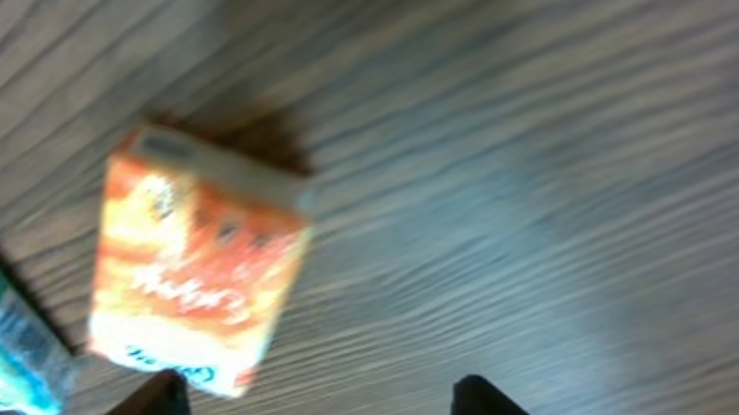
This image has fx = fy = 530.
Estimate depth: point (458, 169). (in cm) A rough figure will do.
15 centimetres from the camera.
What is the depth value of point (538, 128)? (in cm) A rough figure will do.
I'd estimate 15 centimetres.
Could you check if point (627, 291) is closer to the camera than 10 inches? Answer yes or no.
Yes.
